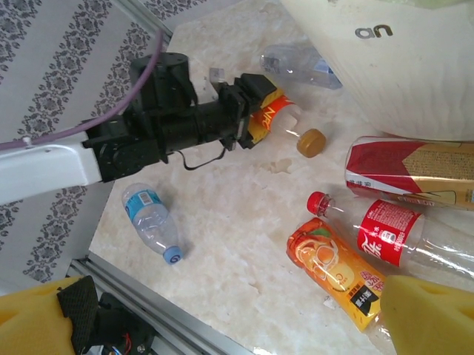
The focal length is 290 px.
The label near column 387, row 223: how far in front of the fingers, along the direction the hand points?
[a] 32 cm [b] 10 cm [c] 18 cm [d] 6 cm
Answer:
[c]
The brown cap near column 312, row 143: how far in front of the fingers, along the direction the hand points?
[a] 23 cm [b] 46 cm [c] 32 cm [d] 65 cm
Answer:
[c]
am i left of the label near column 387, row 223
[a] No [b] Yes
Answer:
[b]
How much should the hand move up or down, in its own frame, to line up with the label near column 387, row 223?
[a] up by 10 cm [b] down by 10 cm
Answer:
[b]
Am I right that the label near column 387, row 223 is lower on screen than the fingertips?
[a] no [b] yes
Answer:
[a]
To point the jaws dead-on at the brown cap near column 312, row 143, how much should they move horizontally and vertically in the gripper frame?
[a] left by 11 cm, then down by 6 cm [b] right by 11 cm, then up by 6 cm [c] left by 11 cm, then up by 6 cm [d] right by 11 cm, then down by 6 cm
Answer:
[d]
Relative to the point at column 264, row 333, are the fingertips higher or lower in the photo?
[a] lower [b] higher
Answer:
[b]
